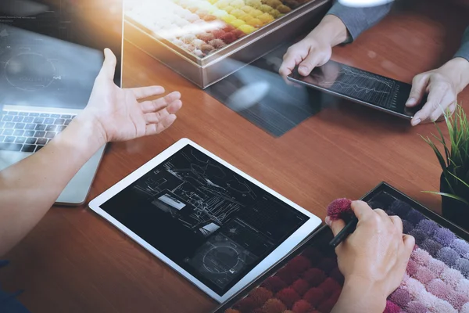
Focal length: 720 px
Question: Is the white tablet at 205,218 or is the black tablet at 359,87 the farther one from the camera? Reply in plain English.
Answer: That's the black tablet.

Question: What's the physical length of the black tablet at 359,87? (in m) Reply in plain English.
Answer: I make the black tablet at 359,87 about 0.212 metres.

